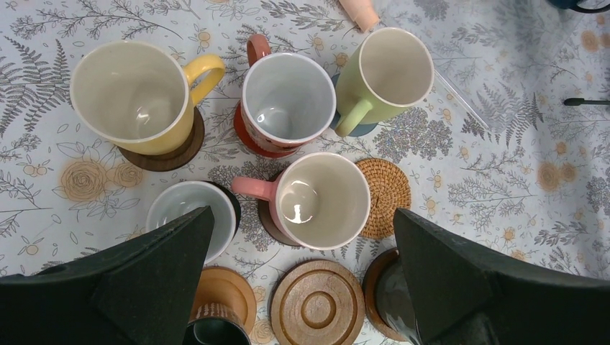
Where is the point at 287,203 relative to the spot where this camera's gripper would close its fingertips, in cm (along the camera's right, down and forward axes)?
(-1.9, 1.2, 19.9)

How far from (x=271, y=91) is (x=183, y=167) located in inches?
4.92

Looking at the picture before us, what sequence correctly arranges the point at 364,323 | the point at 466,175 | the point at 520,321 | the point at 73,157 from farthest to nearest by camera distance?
1. the point at 466,175
2. the point at 364,323
3. the point at 73,157
4. the point at 520,321

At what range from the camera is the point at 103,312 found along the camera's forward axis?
69 millimetres

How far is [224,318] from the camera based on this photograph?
0.788 feet

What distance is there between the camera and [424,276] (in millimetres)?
111

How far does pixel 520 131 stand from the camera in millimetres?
461

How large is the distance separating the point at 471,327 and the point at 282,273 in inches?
11.24

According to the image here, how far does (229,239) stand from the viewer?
25.1cm

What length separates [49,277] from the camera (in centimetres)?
6.5

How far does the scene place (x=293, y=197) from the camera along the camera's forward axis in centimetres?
35.1

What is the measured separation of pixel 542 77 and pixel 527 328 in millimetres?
569

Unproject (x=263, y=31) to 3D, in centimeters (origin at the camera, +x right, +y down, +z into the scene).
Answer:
(-5.2, -17.6, 37.6)

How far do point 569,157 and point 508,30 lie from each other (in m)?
0.221

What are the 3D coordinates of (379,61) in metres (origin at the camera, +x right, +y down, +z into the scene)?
(0.082, -0.129, 0.347)

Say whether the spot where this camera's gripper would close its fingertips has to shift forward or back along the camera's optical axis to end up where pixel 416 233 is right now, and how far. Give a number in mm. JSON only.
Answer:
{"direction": "back", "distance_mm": 30}

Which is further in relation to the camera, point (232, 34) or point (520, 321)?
point (232, 34)

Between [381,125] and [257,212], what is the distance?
0.194 m

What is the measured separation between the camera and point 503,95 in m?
0.460

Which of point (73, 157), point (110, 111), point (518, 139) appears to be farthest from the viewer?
point (518, 139)

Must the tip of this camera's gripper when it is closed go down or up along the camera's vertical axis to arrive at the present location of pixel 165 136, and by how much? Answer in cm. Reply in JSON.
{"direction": "up", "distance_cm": 4.9}

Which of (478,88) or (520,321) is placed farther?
(478,88)

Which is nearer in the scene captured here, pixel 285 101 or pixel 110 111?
pixel 110 111

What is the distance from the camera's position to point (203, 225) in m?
0.135

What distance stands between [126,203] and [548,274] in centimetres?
34.4

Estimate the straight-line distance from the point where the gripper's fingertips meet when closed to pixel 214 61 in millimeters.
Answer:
174

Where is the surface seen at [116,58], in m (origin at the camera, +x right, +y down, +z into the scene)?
(-0.150, -0.092, 0.241)
